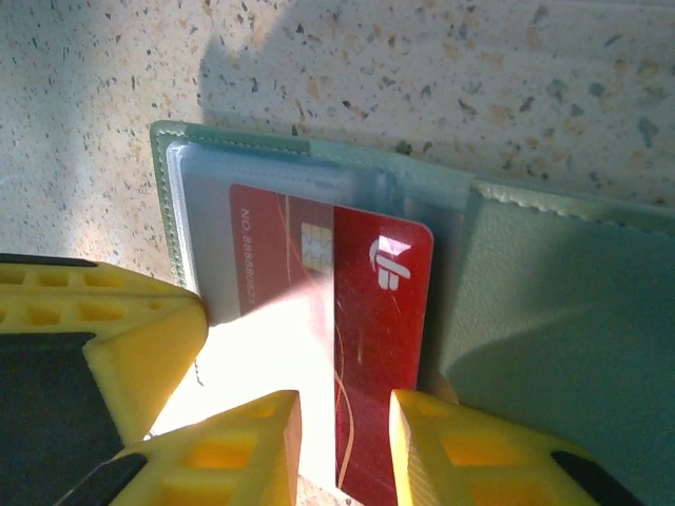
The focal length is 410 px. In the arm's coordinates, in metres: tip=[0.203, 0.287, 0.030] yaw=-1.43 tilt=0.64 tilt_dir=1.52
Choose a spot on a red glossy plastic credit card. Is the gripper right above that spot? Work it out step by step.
Red glossy plastic credit card: pixel (381, 305)
Spot straight below the gripper: (363, 392)
Error right in the picture ≈ 0.005 m
Error up in the picture ≈ 0.024 m
Picture right, in the arm's axes = (cos(yaw), sin(yaw)) = (cos(-1.43), sin(-1.43)) = (0.140, -0.990)
Picture up, in the arm's axes = (-sin(yaw), cos(yaw)) = (0.990, 0.140)
Move = error right × picture right + error up × picture up = 0.005 × (0.140, -0.990) + 0.024 × (0.990, 0.140) = (0.024, -0.002) m
Goal = tip + move = (0.203, 0.287) + (0.024, -0.002) = (0.227, 0.285) m
Length of the move = √(0.024² + (-0.002)²) = 0.024 m
Lined up (within 0.02 m)? 0.024 ≥ 0.02, so no
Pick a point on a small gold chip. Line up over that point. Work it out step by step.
Small gold chip: pixel (314, 249)
Spot straight below the gripper: (363, 392)
Error right in the picture ≈ -0.012 m
Error up in the picture ≈ 0.034 m
Picture right, in the arm's axes = (cos(yaw), sin(yaw)) = (cos(-1.43), sin(-1.43)) = (0.140, -0.990)
Picture up, in the arm's axes = (-sin(yaw), cos(yaw)) = (0.990, 0.140)
Move = error right × picture right + error up × picture up = -0.012 × (0.140, -0.990) + 0.034 × (0.990, 0.140) = (0.032, 0.017) m
Goal = tip + move = (0.203, 0.287) + (0.032, 0.017) = (0.235, 0.304) m
Length of the move = √(0.032² + 0.017²) = 0.036 m
Lined up already (within 0.02 m)? 0.036 ≥ 0.02, so no
